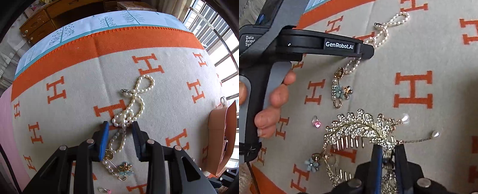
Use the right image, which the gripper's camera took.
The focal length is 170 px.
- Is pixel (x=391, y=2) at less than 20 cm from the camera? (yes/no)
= No
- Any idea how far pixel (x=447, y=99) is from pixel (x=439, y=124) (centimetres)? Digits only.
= 2.7
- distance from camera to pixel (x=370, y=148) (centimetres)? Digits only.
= 19.3
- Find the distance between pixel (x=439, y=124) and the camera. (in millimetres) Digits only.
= 156
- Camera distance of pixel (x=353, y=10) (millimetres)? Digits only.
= 320
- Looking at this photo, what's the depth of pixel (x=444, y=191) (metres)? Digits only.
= 0.063
